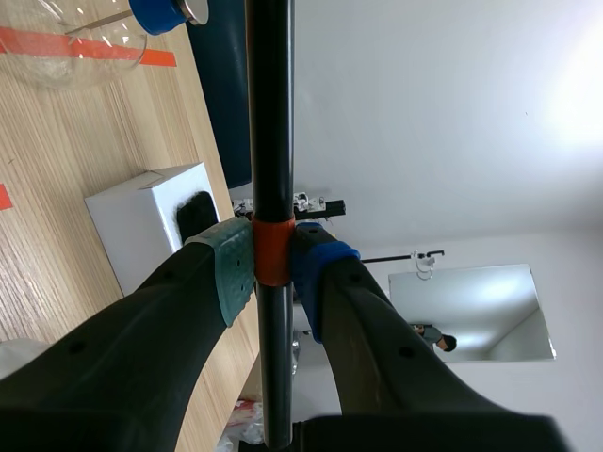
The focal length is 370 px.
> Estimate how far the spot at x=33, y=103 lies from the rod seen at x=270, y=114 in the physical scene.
31.1 centimetres
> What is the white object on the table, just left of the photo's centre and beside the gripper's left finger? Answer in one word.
Box
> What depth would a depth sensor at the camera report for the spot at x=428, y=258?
252.3 centimetres
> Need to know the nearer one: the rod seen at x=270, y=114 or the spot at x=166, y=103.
the rod seen at x=270, y=114
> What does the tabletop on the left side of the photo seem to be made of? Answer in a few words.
Wood or wood-look laminate
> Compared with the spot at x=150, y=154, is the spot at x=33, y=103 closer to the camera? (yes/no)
yes
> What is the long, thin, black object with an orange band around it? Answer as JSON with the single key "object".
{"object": "rod"}
